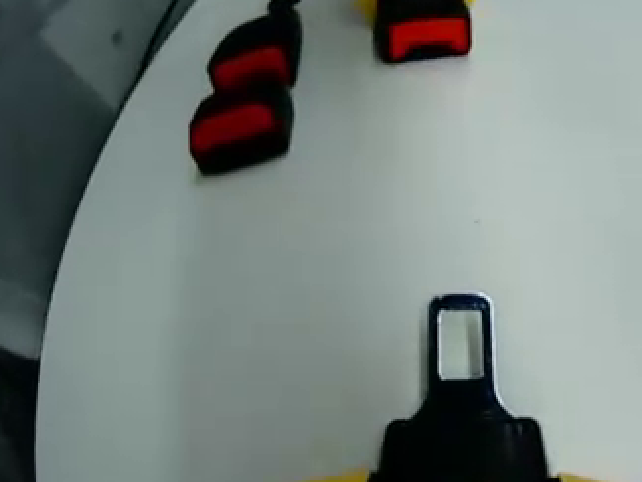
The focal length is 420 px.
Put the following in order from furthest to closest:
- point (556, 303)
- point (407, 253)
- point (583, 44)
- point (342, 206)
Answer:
point (583, 44) → point (342, 206) → point (407, 253) → point (556, 303)

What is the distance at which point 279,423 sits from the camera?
0.144 meters

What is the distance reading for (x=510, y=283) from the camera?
5.70 inches

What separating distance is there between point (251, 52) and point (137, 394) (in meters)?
0.179

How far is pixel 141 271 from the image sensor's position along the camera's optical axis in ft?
0.669

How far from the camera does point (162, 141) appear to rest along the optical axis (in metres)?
0.257

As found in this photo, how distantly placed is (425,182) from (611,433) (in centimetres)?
12.8

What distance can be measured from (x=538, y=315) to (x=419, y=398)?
0.175 ft

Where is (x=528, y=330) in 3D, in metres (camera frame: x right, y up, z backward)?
(0.073, -0.032, -0.133)

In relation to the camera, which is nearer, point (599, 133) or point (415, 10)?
point (599, 133)

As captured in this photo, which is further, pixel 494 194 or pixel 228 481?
pixel 494 194

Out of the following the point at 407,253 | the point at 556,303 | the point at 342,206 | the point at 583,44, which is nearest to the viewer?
the point at 556,303

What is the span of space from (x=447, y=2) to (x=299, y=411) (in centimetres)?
21.9

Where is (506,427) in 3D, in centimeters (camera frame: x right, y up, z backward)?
(5.2, -5.5, -10.4)

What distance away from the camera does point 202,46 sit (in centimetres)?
31.8

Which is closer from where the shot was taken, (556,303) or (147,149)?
(556,303)

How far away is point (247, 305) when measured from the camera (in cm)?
17.3

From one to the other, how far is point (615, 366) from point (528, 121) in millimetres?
126

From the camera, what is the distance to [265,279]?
0.582 ft

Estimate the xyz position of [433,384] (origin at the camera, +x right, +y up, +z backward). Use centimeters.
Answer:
(3.6, -4.7, -12.7)

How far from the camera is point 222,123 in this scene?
0.637 feet

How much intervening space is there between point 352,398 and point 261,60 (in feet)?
0.589

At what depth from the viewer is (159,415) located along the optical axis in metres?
0.161
